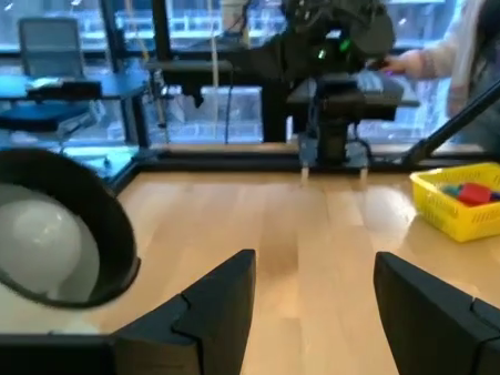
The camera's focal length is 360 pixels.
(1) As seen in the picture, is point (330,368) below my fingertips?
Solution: yes
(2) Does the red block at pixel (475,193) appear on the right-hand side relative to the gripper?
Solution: yes
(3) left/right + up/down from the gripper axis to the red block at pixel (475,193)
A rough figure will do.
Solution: right by 25cm and down by 9cm
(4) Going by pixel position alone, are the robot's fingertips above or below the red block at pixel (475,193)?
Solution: below
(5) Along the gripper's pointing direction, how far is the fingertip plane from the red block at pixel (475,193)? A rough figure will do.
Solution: 35cm
